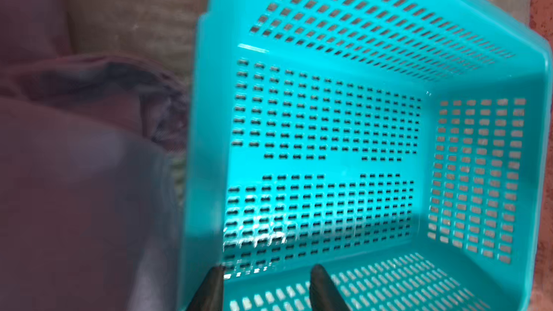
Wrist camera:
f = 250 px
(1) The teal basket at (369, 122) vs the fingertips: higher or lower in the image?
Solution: higher
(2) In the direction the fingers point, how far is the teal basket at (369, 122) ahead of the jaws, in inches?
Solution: 7.7 in
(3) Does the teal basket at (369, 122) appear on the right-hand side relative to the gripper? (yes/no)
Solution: yes
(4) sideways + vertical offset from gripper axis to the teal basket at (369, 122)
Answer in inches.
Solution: right by 4.6 in; down by 1.0 in
